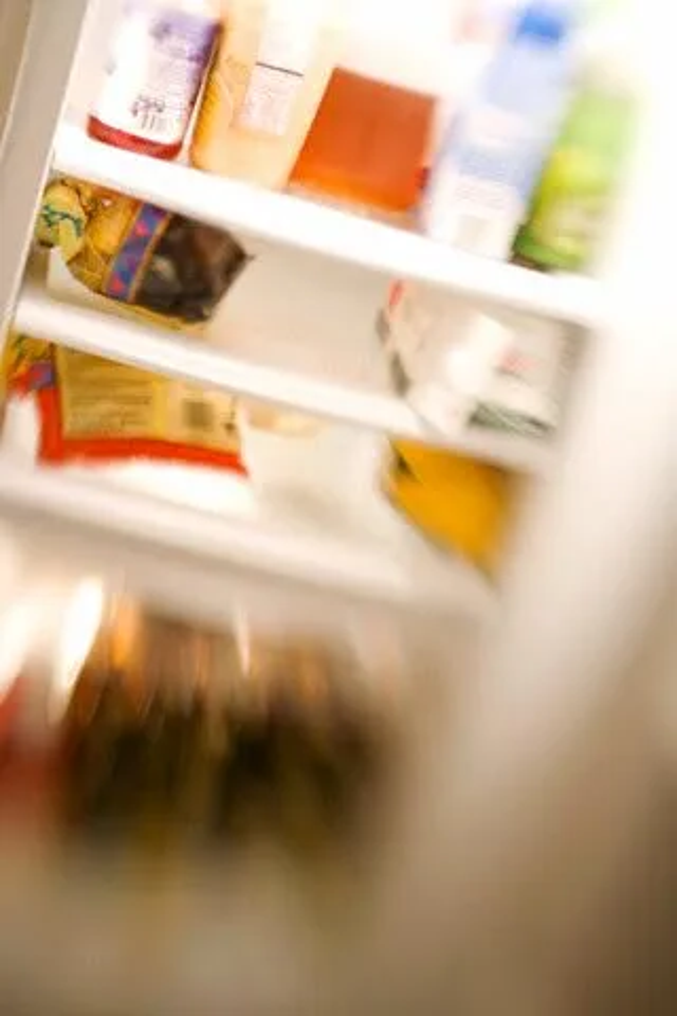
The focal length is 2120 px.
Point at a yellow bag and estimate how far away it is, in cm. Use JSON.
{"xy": [451, 498], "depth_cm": 165.3}
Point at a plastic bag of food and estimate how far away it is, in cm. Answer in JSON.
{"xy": [140, 252], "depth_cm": 153.4}
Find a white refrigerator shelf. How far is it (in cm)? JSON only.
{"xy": [261, 375], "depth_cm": 151.8}
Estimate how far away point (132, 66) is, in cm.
143.9
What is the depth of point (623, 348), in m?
1.478
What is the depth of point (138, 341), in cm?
150.3
